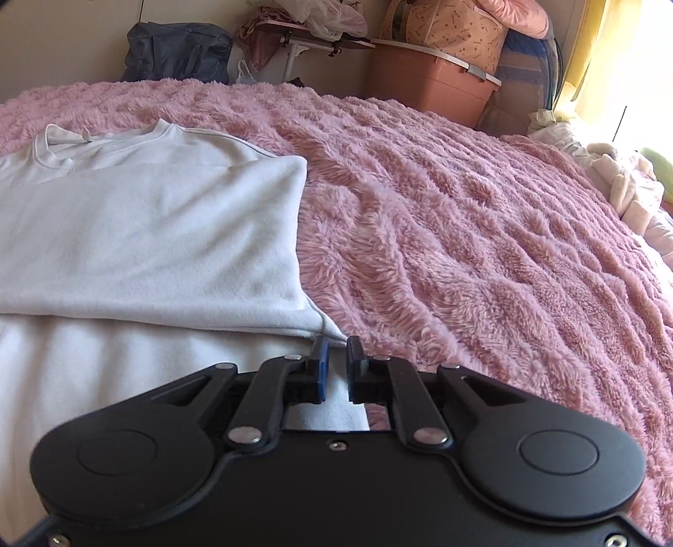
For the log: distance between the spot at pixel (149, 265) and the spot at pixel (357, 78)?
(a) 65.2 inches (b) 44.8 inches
(a)
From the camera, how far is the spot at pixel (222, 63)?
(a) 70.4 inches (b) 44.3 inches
(b)
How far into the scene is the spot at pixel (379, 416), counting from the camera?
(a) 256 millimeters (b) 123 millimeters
(b)
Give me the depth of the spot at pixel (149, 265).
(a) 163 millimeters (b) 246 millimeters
(a)
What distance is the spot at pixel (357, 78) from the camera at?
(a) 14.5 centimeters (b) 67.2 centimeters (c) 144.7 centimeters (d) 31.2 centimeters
(c)
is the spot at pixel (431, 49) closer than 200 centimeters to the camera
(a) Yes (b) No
(a)
